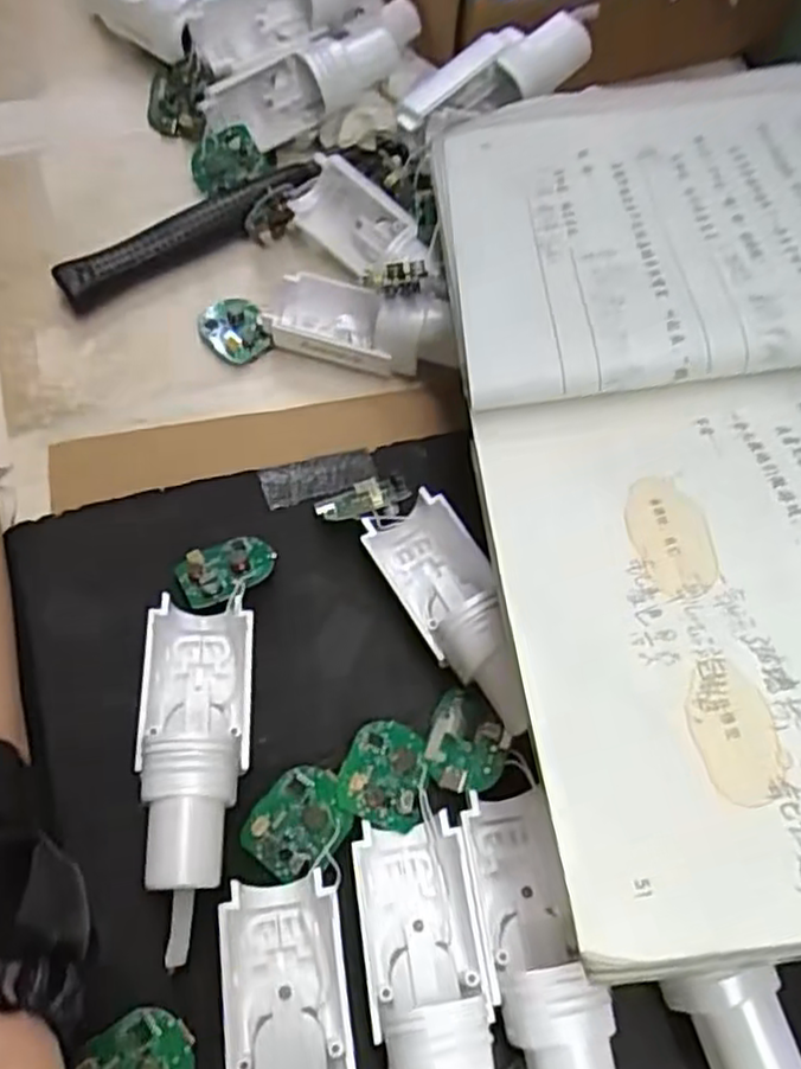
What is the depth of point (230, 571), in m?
0.296
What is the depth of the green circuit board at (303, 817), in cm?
26.4
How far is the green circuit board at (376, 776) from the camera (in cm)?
27.1
